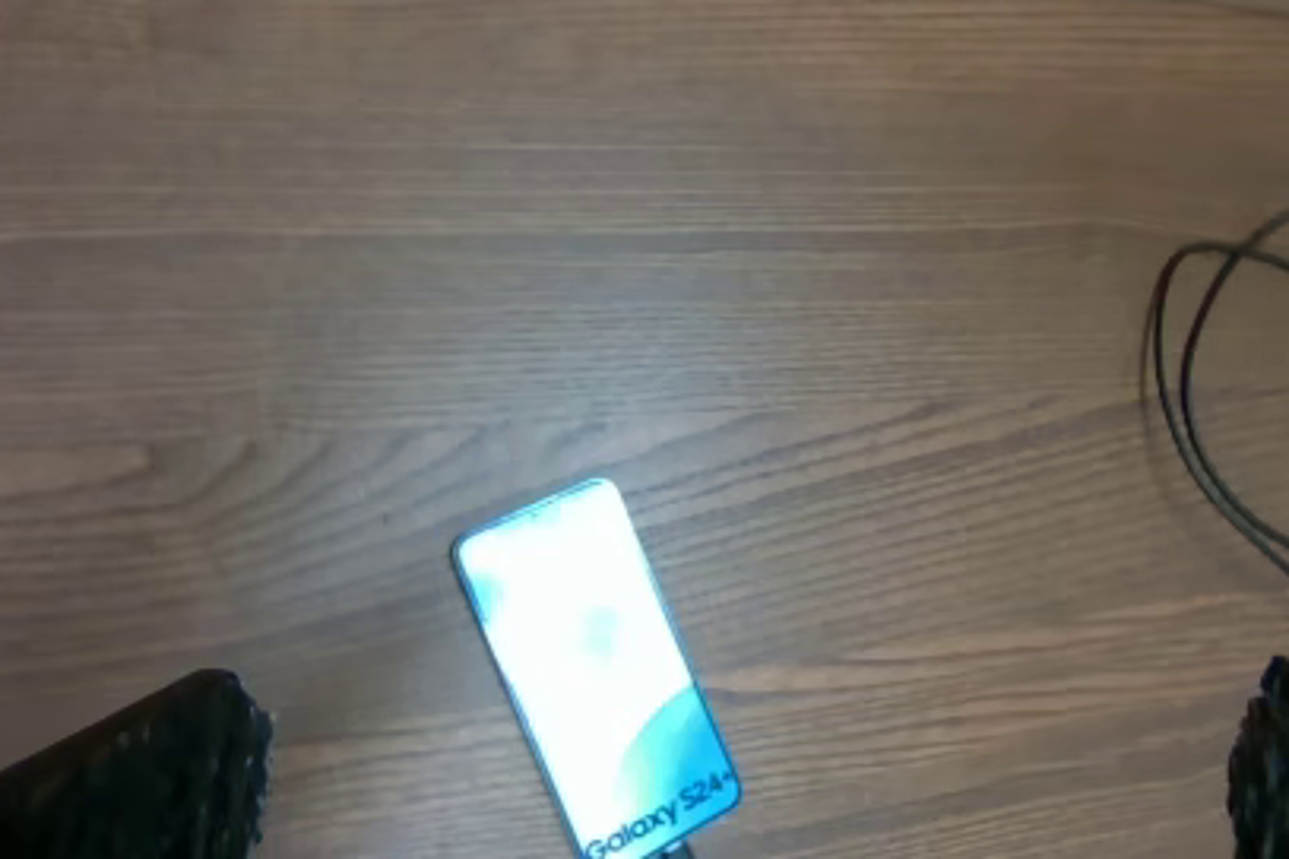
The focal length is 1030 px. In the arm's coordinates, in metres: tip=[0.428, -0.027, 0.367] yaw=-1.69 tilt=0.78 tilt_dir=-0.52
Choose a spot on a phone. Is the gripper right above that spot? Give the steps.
Phone: at (555, 568)
Where the gripper would land: (435, 647)
Gap right in the image: about 0.047 m
Gap up in the image: about 0.034 m
Image right, in the arm's axes = (cos(yaw), sin(yaw)) = (cos(-1.69), sin(-1.69)) = (-0.119, -0.993)
Image up, in the arm's axes = (-sin(yaw), cos(yaw)) = (0.993, -0.119)
Move = gap right * image right + gap up * image up = 0.047 * (-0.119, -0.993) + 0.034 * (0.993, -0.119) = (0.028, -0.051) m
Goal = tip + move = (0.428, -0.027) + (0.028, -0.051) = (0.456, -0.078) m
Distance to move = sqrt(0.028^2 + (-0.051)^2) = 0.058 m
Lined up (within 0.02 m)? 0.058 >= 0.02, so no
